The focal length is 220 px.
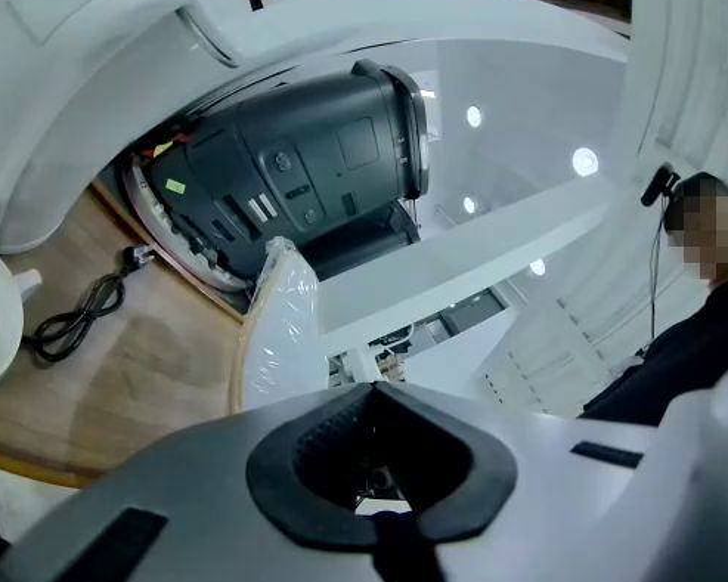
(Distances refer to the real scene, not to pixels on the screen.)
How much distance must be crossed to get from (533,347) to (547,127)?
3115 mm

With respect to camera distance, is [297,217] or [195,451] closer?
[195,451]

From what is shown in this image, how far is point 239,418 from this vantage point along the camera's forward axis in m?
0.074

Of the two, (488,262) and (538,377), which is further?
(538,377)

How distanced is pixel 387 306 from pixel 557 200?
3.511 ft

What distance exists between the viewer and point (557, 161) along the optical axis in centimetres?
214.2

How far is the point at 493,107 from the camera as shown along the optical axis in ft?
8.510

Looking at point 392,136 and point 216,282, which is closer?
point 392,136

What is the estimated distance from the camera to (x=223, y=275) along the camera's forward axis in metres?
0.851

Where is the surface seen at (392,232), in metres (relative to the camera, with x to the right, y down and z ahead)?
(0.151, -0.318, 1.176)

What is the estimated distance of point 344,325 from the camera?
787mm

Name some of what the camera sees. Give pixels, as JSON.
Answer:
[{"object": "slippers", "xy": [279, 334]}]

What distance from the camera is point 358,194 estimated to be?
80.1 cm

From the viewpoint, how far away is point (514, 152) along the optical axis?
106.52 inches

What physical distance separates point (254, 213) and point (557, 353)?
11.266 ft

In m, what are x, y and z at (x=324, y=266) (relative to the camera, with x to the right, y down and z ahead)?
(-0.212, -0.129, 1.167)

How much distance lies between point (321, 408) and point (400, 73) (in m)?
0.870

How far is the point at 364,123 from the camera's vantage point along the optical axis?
1.956 feet
